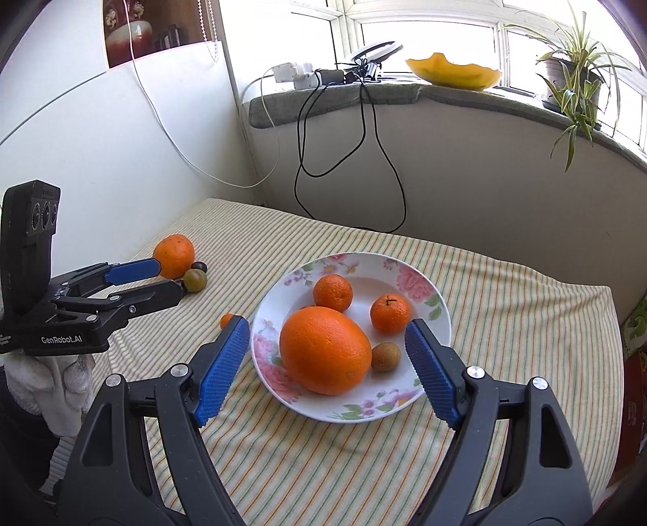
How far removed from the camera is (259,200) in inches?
28.62

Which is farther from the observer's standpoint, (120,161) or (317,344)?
(120,161)

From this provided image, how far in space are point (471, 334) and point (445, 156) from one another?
1.064 ft

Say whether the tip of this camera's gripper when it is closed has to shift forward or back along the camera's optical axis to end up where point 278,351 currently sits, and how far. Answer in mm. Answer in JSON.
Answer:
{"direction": "forward", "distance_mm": 81}

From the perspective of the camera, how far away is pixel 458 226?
0.462m

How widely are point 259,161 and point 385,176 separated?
1.155ft

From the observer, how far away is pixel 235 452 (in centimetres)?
15.0

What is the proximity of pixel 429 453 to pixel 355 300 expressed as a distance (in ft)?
0.551

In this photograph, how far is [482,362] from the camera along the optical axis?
0.594 ft

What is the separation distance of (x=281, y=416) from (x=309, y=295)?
127mm

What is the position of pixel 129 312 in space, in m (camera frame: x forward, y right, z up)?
(0.114, -0.118, -0.034)

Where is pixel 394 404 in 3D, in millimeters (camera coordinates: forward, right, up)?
(149, 49, -106)

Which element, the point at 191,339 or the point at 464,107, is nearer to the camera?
the point at 191,339

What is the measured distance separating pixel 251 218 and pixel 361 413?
36.6 cm

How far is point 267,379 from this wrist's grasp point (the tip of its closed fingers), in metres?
0.093

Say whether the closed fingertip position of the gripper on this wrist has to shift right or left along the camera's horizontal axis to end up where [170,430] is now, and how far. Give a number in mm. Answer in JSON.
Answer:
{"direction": "left", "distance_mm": 42}

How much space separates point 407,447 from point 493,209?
1.422ft

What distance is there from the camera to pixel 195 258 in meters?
0.371

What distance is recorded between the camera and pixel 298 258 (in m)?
0.332

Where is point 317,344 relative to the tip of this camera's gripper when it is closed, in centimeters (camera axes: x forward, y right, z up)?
(3.1, -0.6, -2.4)

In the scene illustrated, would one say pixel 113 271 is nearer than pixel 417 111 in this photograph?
Yes

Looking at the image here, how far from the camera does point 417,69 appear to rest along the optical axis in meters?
0.333

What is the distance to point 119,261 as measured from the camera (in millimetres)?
394

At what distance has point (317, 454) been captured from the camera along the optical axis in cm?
14.9

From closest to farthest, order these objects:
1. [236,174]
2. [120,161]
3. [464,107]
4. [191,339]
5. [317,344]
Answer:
[317,344] < [191,339] < [464,107] < [120,161] < [236,174]

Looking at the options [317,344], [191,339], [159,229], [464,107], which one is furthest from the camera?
[159,229]

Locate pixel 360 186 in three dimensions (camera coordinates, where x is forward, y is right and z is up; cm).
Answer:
(52.8, 7.8, 15.1)
